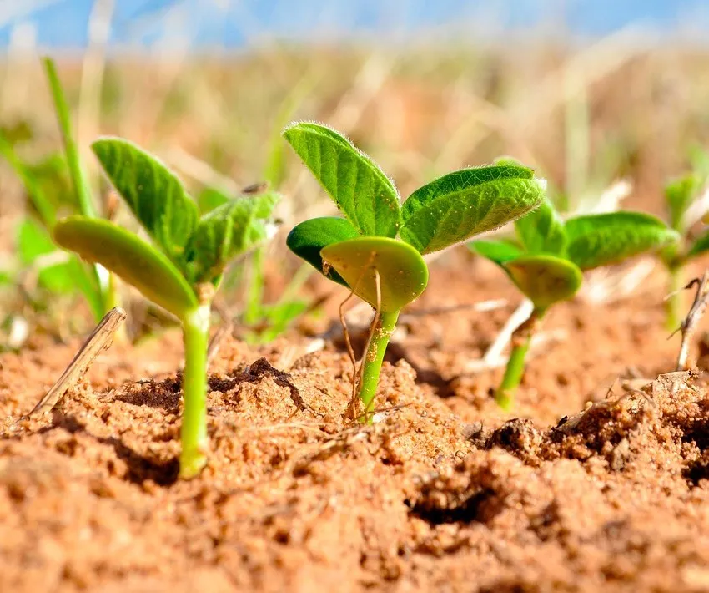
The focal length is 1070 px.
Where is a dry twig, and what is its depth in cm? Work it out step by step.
Position in the image: (82, 359)
Edges: (22, 419), (123, 310)
Size in the image = √((123 - 22)² + (419 - 310)²) = 149 px
True size ≈ 2.2 cm
Depth = focal length × true size / size in the image = 1070 × 2.2 / 149 = 15.8 cm
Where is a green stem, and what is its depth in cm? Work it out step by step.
Position in the image: (194, 392)
Edges: (193, 476), (198, 307)
Size in the image = √((198 - 193)² + (476 - 307)²) = 169 px
True size ≈ 2.1 cm
Depth = focal length × true size / size in the image = 1070 × 2.1 / 169 = 13.3 cm
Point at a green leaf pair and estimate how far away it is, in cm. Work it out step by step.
Position in the image: (386, 218)
Edges: (294, 228), (536, 205)
Size in the image = √((536 - 294)² + (228 - 205)²) = 243 px
True size ≈ 3.2 cm
Depth = focal length × true size / size in the image = 1070 × 3.2 / 243 = 14.1 cm
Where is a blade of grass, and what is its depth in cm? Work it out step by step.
Position in the image: (69, 141)
Edges: (47, 58), (87, 215)
Size in the image = √((87 - 47)² + (215 - 58)²) = 162 px
True size ≈ 3.2 cm
Depth = focal length × true size / size in the image = 1070 × 3.2 / 162 = 21.1 cm
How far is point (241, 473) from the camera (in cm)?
13.6
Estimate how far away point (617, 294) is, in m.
0.291
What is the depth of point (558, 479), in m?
0.136
